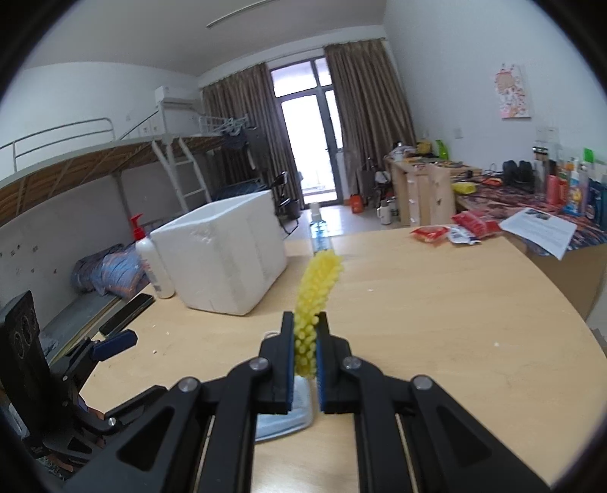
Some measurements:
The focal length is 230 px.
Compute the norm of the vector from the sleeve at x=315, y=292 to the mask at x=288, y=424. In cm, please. about 15.2 cm
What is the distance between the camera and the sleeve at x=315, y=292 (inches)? about 4.2 in
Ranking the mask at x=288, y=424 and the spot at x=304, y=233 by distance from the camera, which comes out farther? the spot at x=304, y=233
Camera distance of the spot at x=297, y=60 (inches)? about 111.2 in
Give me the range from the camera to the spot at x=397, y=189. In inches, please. about 97.2 in
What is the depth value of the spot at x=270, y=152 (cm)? about 356.2 cm
